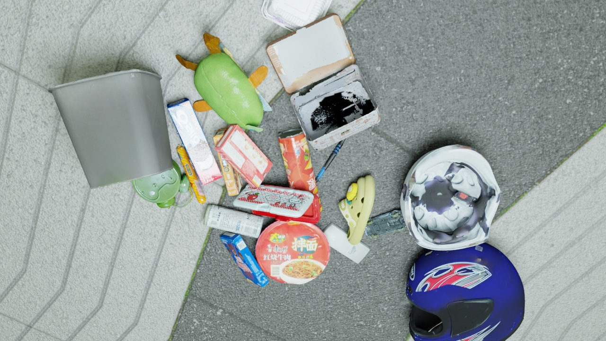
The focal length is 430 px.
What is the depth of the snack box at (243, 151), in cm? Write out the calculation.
Edge pixels: (223, 135), (264, 177)
Physical size ≈ 14.2 cm
Size in pixels = √((264 − 223)² + (177 − 135)²) = 59 px
Distance from the camera = focal length × physical size / size in pixels = 430 × 14.2 / 59 = 103.5 cm
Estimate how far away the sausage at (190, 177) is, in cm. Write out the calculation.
Edge pixels: (178, 144), (203, 203)
Physical size ≈ 15.7 cm
Size in pixels = √((203 − 178)² + (203 − 144)²) = 64 px
Distance from the camera = focal length × physical size / size in pixels = 430 × 15.7 / 64 = 105.5 cm
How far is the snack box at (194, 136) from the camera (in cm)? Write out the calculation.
Edge pixels: (177, 100), (213, 181)
Physical size ≈ 21.3 cm
Size in pixels = √((213 − 177)² + (181 − 100)²) = 89 px
Distance from the camera = focal length × physical size / size in pixels = 430 × 21.3 / 89 = 102.9 cm
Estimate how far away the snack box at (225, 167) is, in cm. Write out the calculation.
Edge pixels: (218, 130), (237, 195)
Physical size ≈ 16.5 cm
Size in pixels = √((237 − 218)² + (195 − 130)²) = 68 px
Distance from the camera = focal length × physical size / size in pixels = 430 × 16.5 / 68 = 104.3 cm
